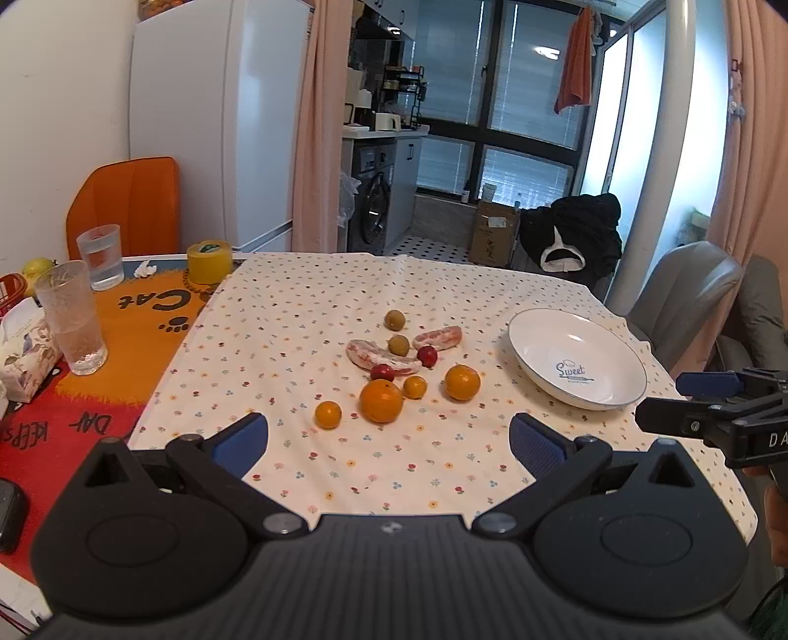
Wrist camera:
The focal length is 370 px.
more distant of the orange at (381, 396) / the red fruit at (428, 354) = The red fruit
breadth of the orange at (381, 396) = 4.1 cm
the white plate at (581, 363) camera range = 46.0 cm
